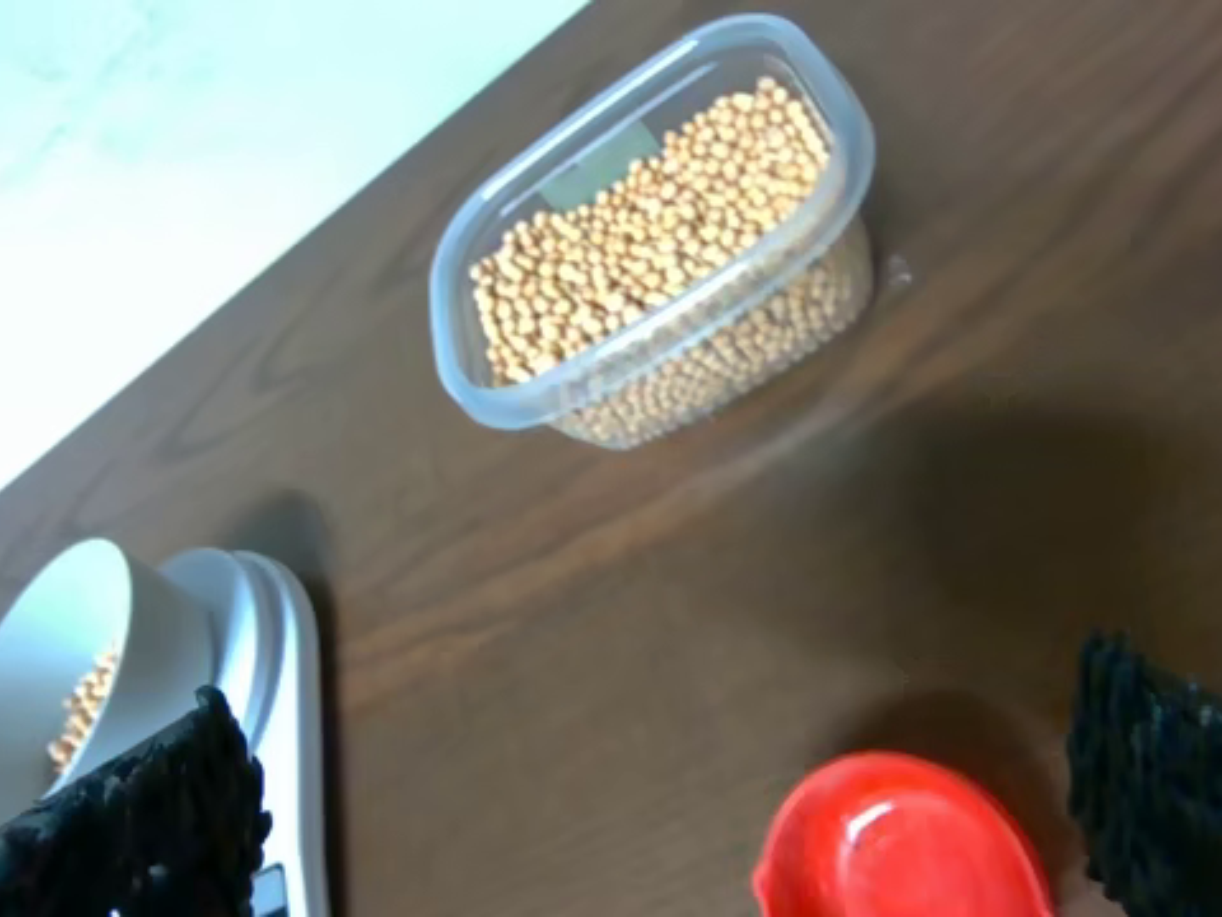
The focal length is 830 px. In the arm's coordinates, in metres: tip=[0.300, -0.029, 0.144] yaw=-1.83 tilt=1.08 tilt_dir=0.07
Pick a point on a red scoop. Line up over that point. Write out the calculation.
Red scoop: at (892, 841)
Going straight down, the gripper lands at: (936, 870)
Offset right in the image ~ -0.010 m
Offset up in the image ~ 0.007 m
Image right, in the arm's axes = (cos(yaw), sin(yaw)) = (cos(-1.83), sin(-1.83)) = (-0.256, -0.967)
Image up, in the arm's axes = (-sin(yaw), cos(yaw)) = (0.967, -0.256)
Move = offset right * image right + offset up * image up = -0.010 * (-0.256, -0.967) + 0.007 * (0.967, -0.256) = (0.009, 0.008) m
New position = tip + move = (0.300, -0.029) + (0.009, 0.008) = (0.309, -0.021) m
Length of the move = sqrt(0.009**2 + 0.008**2) = 0.012 m
Lined up to begin with (within 0.02 m)? 0.012 < 0.02, so yes
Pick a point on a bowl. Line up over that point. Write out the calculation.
Bowl: at (95, 607)
Going straight down, the gripper lands at: (936, 870)
Offset right in the image ~ -0.340 m
Offset up in the image ~ 0.116 m
Image right, in the arm's axes = (cos(yaw), sin(yaw)) = (cos(-1.83), sin(-1.83)) = (-0.256, -0.967)
Image up, in the arm's axes = (-sin(yaw), cos(yaw)) = (0.967, -0.256)
Move = offset right * image right + offset up * image up = -0.340 * (-0.256, -0.967) + 0.116 * (0.967, -0.256) = (0.199, 0.299) m
New position = tip + move = (0.300, -0.029) + (0.199, 0.299) = (0.499, 0.270) m
Length of the move = sqrt(0.199**2 + 0.299**2) = 0.359 m
Lined up to begin with (within 0.02 m)? 0.359 >= 0.02, so no
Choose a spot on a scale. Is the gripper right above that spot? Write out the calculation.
Scale: at (243, 584)
Going straight down, the gripper lands at: (936, 870)
Offset right in the image ~ -0.268 m
Offset up in the image ~ 0.120 m
Image right, in the arm's axes = (cos(yaw), sin(yaw)) = (cos(-1.83), sin(-1.83)) = (-0.256, -0.967)
Image up, in the arm's axes = (-sin(yaw), cos(yaw)) = (0.967, -0.256)
Move = offset right * image right + offset up * image up = -0.268 * (-0.256, -0.967) + 0.120 * (0.967, -0.256) = (0.185, 0.228) m
New position = tip + move = (0.300, -0.029) + (0.185, 0.228) = (0.485, 0.199) m
Length of the move = sqrt(0.185**2 + 0.228**2) = 0.294 m
Lined up (within 0.02 m)? 0.294 >= 0.02, so no
